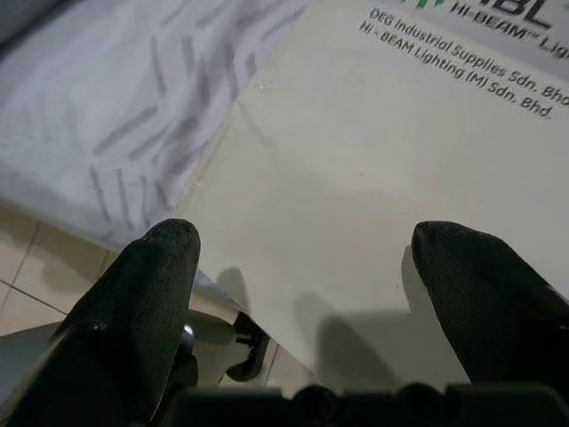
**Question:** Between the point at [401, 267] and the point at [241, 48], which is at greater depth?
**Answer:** point at [241, 48]

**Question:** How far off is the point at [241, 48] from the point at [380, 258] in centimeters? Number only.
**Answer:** 10.5

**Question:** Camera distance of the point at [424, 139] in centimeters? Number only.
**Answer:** 12.7

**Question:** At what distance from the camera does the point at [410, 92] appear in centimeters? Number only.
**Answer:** 13.2

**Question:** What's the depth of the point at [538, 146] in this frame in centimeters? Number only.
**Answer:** 11.8

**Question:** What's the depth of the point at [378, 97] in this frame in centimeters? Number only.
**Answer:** 13.4

